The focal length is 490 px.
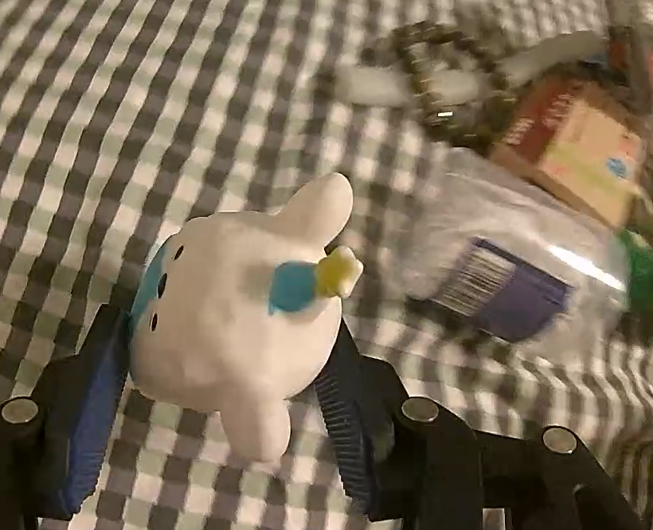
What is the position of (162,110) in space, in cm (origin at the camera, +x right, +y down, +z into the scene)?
(-7.6, -7.3, 21.3)

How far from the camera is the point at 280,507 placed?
0.551ft

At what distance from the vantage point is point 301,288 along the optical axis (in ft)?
0.285

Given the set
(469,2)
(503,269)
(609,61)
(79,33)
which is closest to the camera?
(503,269)

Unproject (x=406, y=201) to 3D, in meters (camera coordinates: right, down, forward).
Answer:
(0.039, -0.029, 0.234)

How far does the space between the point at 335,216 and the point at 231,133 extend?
137 millimetres

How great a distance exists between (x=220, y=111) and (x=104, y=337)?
0.504ft

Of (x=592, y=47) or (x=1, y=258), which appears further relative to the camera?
(x=592, y=47)

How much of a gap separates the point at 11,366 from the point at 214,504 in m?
0.092

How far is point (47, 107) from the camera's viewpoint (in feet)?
0.645

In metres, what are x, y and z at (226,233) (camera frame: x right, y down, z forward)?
(-0.020, -0.006, 0.098)

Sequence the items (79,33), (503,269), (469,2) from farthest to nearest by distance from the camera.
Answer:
(469,2) → (79,33) → (503,269)

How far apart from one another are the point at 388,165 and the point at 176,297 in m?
0.164

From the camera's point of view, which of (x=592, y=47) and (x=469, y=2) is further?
(x=469, y=2)

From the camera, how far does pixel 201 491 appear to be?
0.162 metres

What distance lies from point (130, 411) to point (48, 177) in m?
0.107

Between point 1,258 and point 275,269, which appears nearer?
point 275,269

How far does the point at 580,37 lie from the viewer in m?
0.256

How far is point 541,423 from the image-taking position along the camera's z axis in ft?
0.697

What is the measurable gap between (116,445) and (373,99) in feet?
0.670

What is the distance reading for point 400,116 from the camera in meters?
0.253

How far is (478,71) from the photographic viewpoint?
27.0 centimetres

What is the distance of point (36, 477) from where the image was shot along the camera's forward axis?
62 mm
